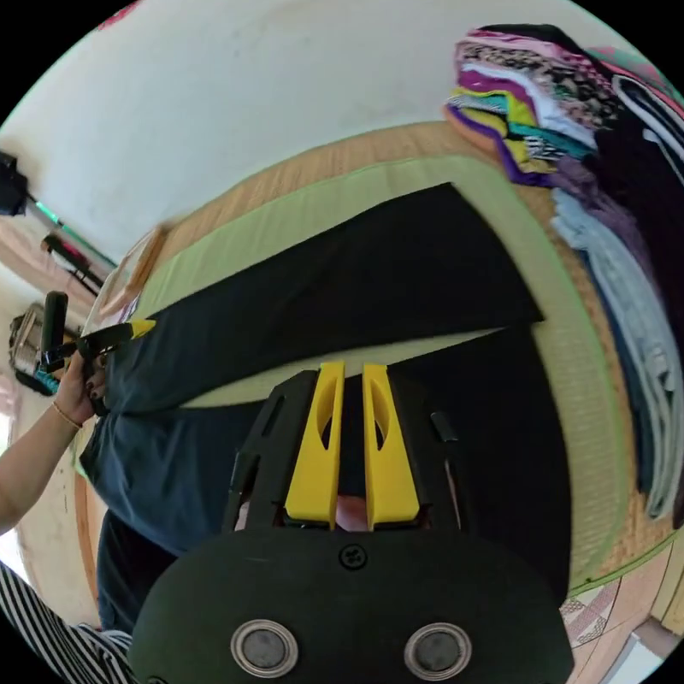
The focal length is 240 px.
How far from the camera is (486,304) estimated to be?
0.248m

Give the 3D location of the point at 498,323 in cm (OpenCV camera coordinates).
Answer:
(17.5, -2.5, 23.3)

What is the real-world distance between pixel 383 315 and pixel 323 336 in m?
0.082

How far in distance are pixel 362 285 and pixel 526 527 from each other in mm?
339

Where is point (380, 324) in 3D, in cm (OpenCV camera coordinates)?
(4.6, -2.2, 28.8)

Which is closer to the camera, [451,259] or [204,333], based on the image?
[451,259]

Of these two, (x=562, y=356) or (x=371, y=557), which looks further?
(x=562, y=356)

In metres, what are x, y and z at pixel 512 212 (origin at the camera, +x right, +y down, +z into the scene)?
(0.266, -0.218, 0.295)

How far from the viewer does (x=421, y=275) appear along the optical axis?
11.66 inches

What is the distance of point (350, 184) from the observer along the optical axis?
46.3 cm

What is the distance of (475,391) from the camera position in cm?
21.2

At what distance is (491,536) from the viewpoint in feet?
0.465

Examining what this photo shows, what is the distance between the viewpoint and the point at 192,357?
40.5 cm

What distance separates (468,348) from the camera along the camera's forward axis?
23.4 cm

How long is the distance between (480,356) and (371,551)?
23.5 centimetres

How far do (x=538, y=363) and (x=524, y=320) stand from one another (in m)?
0.054

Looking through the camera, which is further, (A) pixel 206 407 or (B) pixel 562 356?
(A) pixel 206 407

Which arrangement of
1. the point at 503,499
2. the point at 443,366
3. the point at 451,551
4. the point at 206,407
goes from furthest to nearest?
the point at 206,407 → the point at 443,366 → the point at 503,499 → the point at 451,551

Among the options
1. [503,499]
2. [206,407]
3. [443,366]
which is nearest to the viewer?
[503,499]

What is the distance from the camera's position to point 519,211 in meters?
0.292

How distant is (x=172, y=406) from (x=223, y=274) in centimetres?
29.3

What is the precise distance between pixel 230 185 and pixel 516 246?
919 millimetres

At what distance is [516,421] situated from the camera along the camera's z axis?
0.183 m
